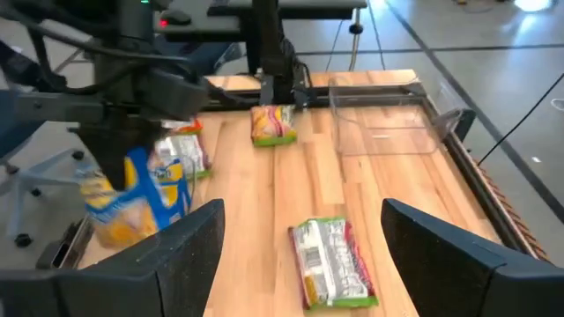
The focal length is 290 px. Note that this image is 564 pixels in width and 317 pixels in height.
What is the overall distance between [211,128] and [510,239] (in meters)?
0.65

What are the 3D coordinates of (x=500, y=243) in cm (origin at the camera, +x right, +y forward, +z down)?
(38.0, 48.3, 14.2)

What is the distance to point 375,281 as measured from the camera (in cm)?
44.7

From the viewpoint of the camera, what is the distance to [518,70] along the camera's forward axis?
2528 mm

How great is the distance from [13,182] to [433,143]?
2036 mm

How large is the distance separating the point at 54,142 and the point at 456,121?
7.860 feet

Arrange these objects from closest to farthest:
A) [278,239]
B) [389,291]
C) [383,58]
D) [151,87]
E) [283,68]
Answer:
[151,87], [389,291], [278,239], [283,68], [383,58]

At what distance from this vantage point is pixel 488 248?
66 millimetres

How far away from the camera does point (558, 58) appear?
8.692 feet

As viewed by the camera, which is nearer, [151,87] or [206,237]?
[206,237]

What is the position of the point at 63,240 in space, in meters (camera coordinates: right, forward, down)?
(-0.352, 0.462, 0.132)

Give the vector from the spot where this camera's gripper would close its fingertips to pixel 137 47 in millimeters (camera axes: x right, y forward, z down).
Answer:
(-146, 161, -126)

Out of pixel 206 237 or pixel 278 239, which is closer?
pixel 206 237

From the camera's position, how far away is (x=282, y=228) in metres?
0.52

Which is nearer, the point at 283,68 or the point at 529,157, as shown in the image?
the point at 283,68

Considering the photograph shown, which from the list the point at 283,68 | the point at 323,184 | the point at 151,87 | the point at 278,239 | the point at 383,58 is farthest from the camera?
the point at 383,58

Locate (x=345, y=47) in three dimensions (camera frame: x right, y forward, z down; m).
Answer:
(0.681, 2.901, -1.150)

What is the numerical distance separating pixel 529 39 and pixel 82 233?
409.0cm

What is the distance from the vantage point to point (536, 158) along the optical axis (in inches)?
69.42

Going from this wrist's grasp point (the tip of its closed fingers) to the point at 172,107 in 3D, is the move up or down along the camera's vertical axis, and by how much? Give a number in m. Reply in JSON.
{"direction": "up", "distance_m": 0.069}

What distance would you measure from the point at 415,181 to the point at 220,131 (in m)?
0.46

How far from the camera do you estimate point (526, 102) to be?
86.14 inches

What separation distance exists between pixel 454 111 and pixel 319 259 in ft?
1.50

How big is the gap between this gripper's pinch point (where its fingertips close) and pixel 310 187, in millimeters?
476

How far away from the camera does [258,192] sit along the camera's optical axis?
576 millimetres

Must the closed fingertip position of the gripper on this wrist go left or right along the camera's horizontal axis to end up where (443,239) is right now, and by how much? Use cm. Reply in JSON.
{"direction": "right", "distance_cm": 3.2}

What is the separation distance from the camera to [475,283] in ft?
0.21
